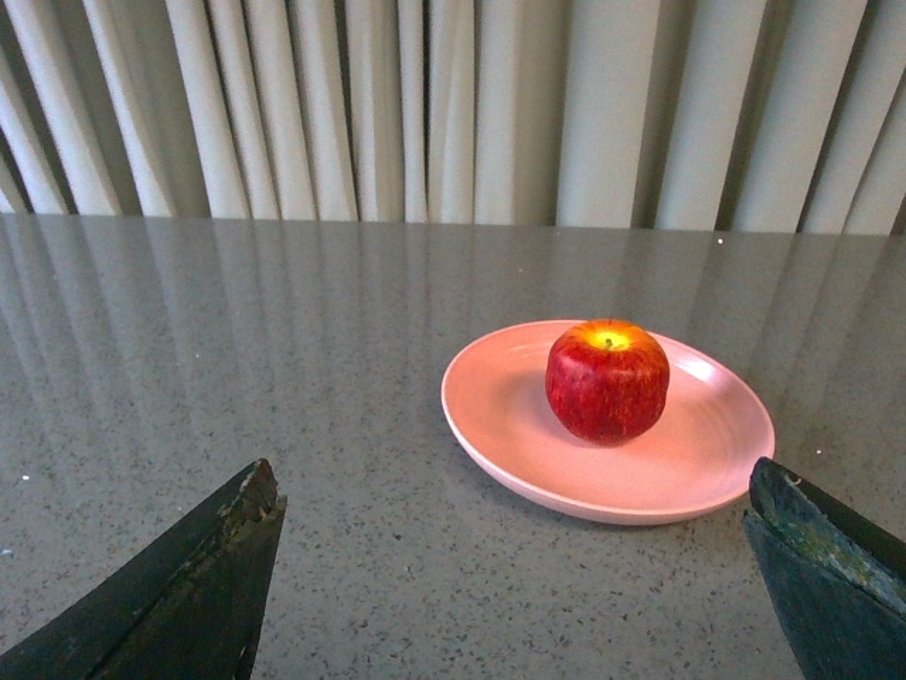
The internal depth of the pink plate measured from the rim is 22 millimeters.
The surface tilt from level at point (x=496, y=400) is 13 deg.
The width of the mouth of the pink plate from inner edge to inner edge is 186 millimeters.
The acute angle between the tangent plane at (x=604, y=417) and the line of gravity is 3 deg.
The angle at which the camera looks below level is 28 deg.
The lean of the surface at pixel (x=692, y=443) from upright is 80 deg.
